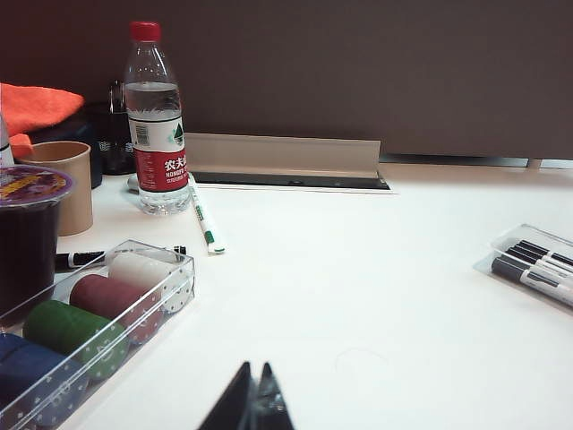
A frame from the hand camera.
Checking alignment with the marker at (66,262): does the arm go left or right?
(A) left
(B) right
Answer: (A)
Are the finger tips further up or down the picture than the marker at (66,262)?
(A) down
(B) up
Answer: (A)
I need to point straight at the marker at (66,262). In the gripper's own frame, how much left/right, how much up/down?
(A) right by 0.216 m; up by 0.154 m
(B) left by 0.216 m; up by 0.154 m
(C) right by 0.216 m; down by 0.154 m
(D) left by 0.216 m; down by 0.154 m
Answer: (D)
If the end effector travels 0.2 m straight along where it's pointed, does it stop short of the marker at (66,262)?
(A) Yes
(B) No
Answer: (A)
